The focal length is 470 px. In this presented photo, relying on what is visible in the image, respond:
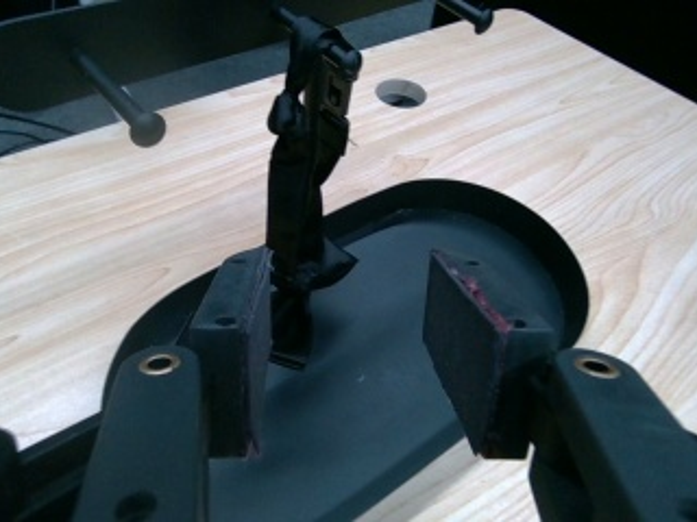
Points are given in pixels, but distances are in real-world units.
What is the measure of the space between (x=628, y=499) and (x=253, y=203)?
0.329 meters

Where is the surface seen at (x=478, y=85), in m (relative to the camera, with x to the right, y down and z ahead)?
(0.128, -0.175, 0.486)

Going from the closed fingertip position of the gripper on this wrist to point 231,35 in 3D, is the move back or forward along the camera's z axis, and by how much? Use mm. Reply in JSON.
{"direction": "forward", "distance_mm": 37}

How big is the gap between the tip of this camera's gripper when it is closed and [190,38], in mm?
94

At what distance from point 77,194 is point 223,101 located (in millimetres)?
160

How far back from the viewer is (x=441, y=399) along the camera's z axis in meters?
0.274

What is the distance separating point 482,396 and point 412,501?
18.8cm

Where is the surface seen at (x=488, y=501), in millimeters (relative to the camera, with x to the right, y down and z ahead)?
(70, 122, 246)

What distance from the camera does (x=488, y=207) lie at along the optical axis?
0.352 meters

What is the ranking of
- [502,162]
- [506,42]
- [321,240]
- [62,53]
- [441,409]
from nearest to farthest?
[62,53] < [321,240] < [441,409] < [502,162] < [506,42]

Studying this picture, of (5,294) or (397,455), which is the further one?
(5,294)

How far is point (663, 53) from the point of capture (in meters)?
0.794

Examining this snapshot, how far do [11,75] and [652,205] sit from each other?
436 millimetres

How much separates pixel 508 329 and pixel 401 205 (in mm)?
284

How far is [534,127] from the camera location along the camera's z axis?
0.450 m

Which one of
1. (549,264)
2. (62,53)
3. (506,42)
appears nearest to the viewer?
(62,53)

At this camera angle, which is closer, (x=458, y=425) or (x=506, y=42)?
(x=458, y=425)

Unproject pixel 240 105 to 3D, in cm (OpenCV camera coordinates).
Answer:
(-10.0, -14.4, 42.9)

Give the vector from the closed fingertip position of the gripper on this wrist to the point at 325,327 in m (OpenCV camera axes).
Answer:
(-0.014, 0.034, 0.179)

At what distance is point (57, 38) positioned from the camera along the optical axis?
0.115 m

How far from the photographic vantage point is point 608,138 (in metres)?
0.451

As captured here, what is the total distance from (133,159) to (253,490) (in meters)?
0.273

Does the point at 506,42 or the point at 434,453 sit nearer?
the point at 434,453

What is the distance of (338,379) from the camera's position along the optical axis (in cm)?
27.3

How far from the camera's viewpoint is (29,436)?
0.234 meters

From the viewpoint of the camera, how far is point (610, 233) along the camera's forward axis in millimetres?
374

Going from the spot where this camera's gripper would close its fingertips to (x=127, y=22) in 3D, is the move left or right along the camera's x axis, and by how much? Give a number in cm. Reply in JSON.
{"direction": "left", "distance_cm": 6.0}
